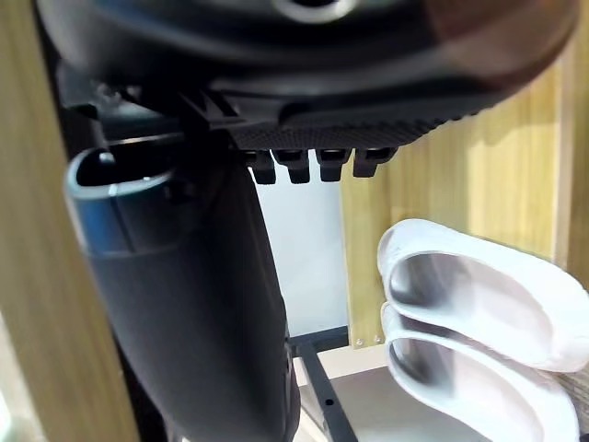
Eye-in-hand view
the surface at 377,333 depth from viewpoint (centimeters) ... 40.5
proximity winner the surface at 496,219 vs the surface at 37,244 ... surface at 37,244
proximity winner the surface at 295,386 vs the surface at 362,311 ... surface at 295,386
greater camera distance (the surface at 63,211, the surface at 455,389) ... surface at 455,389
3D dist the surface at 496,219 to the surface at 455,389 (centimeters) ... 16.9
est. distance the surface at 362,311 to the surface at 377,333 (centimeters) ... 4.2
measured distance the surface at 63,211 to the surface at 37,244 (centimeters) ... 2.6
